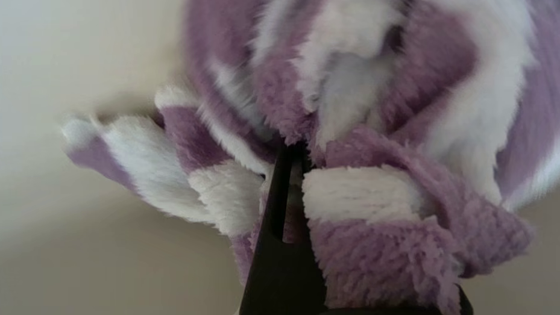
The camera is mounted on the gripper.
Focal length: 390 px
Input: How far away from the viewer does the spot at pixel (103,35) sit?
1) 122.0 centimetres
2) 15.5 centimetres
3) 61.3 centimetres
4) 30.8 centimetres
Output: 2
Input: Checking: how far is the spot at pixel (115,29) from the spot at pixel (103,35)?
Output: 0.6 centimetres
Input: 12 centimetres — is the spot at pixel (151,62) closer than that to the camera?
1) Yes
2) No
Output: 2
